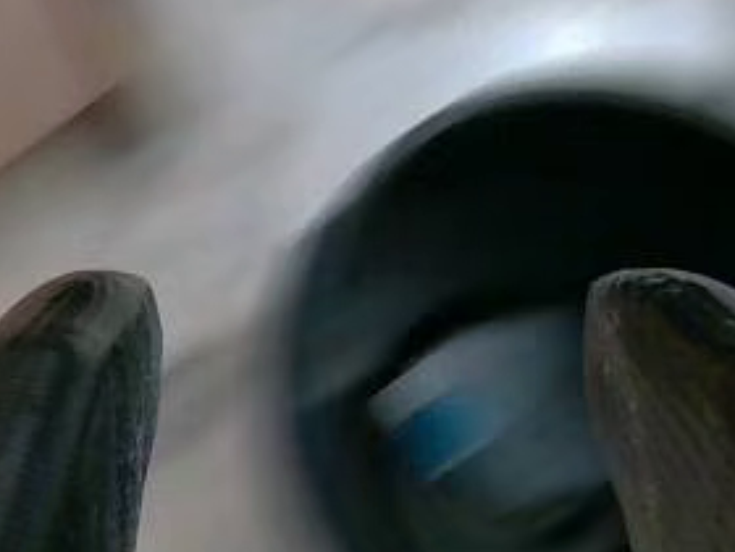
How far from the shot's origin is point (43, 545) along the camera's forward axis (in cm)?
6.2

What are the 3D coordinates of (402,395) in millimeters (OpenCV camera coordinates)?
(22, 80, 730)

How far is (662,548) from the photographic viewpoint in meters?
0.090

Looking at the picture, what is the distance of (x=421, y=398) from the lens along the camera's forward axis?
28.64 inches

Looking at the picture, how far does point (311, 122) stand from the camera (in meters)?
0.808

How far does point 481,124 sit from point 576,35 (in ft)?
1.139

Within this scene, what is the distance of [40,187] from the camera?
79.5cm

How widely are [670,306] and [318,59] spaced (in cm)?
75.3

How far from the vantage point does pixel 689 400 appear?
81 mm

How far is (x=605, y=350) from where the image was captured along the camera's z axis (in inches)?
4.06

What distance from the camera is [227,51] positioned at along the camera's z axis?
0.820 metres

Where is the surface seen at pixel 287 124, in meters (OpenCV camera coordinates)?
(-0.062, -0.116, 0.807)

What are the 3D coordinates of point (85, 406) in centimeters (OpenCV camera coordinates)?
(-2.0, 0.9, 7.3)

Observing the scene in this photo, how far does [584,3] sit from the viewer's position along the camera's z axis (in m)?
0.833
